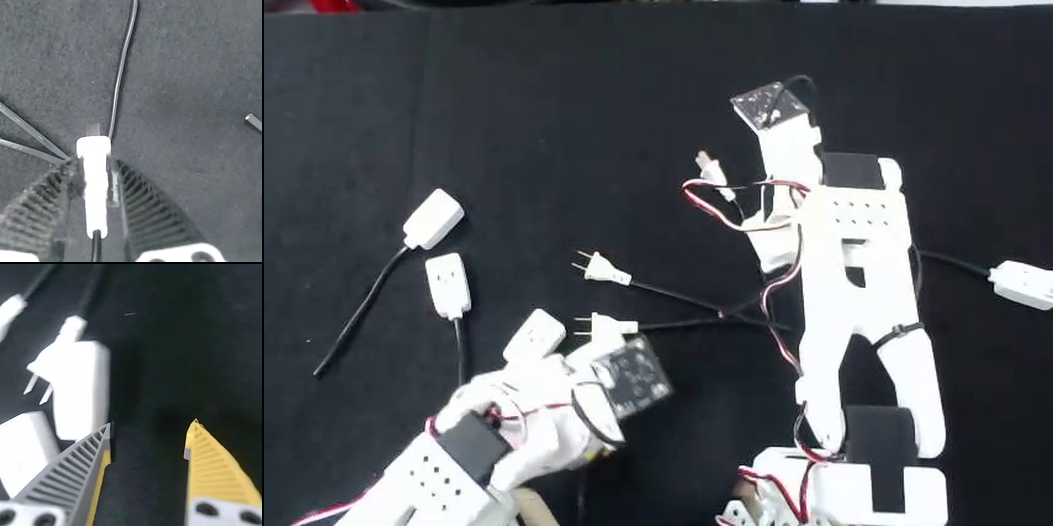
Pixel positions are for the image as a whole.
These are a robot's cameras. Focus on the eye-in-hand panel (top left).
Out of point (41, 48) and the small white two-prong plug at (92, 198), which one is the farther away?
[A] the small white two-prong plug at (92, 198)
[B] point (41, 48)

B

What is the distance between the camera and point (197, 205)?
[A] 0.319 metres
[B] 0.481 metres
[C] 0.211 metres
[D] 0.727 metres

C

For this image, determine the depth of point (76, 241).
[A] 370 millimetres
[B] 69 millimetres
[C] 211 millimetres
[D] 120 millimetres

C

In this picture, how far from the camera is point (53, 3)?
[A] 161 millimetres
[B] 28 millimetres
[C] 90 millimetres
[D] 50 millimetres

A

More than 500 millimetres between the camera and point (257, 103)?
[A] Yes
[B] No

B

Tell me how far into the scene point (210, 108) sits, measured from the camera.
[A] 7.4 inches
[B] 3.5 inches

A

